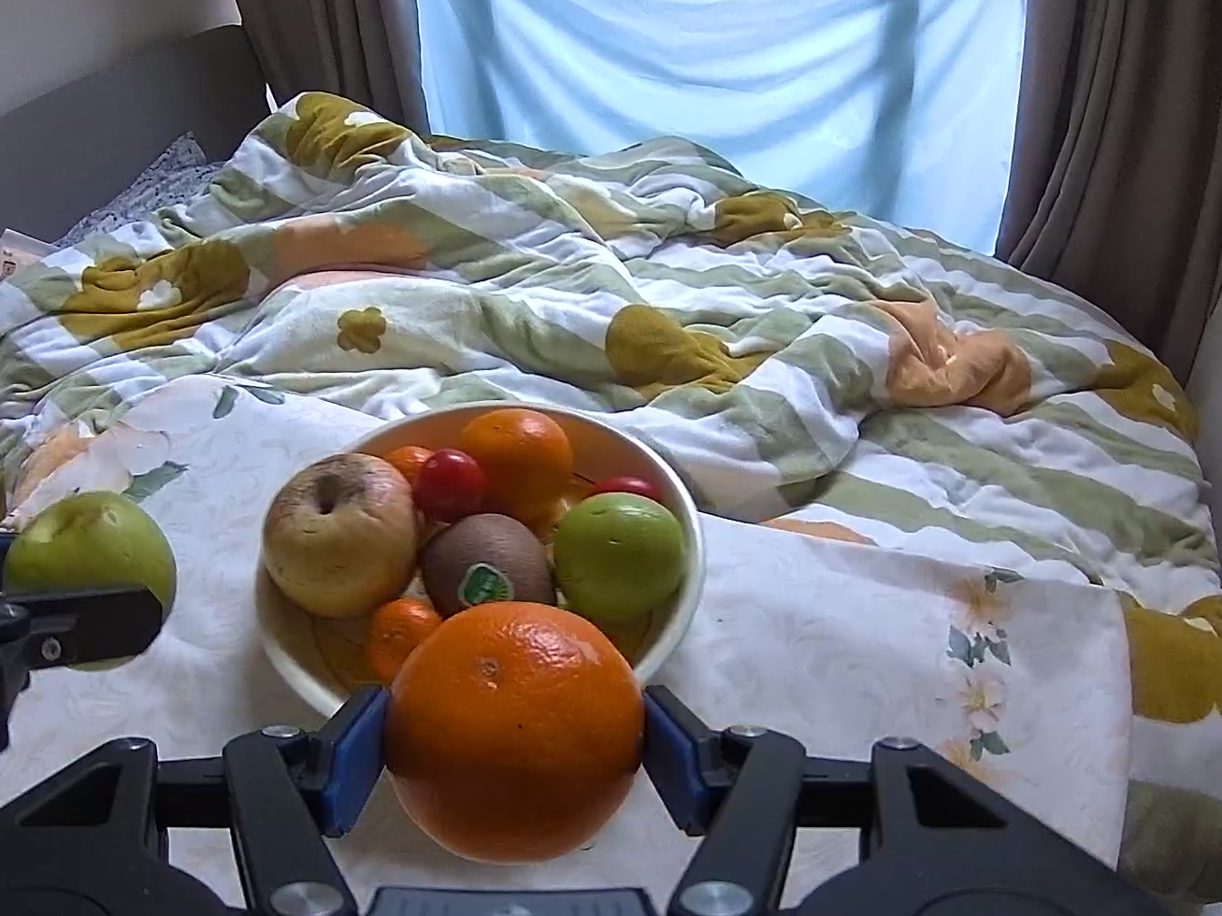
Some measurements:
Operator: If this photo were mirrored top-to-bottom, would the small green apple at pixel column 622, row 553 appear on the left or right of the wrinkled brownish apple at pixel column 341, row 544?
Robot: Right
Operator: A robot computes the horizontal offset from the wrinkled brownish apple at pixel column 341, row 544 to the small green apple at pixel column 622, row 553 in image pixels, with x increasing rightward. Is that offset negative or positive?
Robot: Positive
